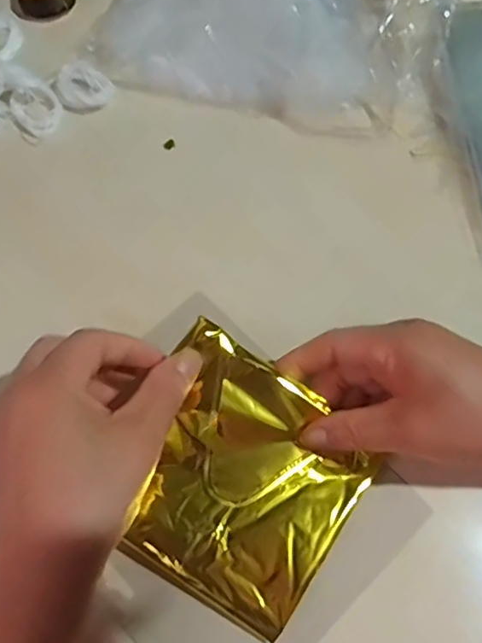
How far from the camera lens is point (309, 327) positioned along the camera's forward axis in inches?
14.21

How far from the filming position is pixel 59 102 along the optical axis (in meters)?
0.427

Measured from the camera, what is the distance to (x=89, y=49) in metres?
0.444

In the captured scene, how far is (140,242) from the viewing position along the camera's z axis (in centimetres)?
38.9

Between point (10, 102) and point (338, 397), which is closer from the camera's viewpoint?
point (338, 397)

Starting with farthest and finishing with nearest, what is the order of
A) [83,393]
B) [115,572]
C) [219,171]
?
[219,171] > [115,572] > [83,393]

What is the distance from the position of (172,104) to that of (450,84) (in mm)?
200

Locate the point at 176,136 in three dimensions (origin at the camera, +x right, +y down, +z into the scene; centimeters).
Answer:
(-4.6, -12.8, 42.2)

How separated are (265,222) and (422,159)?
0.407 feet

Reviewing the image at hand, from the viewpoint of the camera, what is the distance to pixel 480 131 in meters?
0.425

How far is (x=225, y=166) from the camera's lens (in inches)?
16.13

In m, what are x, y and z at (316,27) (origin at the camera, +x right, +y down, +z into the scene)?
(0.051, -0.197, 0.422)

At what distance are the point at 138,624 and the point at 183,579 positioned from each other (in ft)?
0.108

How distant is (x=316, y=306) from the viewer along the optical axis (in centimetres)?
36.7

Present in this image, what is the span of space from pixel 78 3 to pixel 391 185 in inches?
10.95

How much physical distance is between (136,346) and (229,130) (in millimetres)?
204

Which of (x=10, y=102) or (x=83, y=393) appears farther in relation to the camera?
(x=10, y=102)

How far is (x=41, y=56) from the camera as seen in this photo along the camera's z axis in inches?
17.36

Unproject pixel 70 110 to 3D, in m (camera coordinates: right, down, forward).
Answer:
(-0.121, -0.147, 0.426)

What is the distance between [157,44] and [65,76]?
0.235 feet

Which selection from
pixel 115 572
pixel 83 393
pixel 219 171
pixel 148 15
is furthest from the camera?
pixel 148 15

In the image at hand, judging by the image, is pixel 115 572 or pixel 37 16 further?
pixel 37 16

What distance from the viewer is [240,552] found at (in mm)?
284
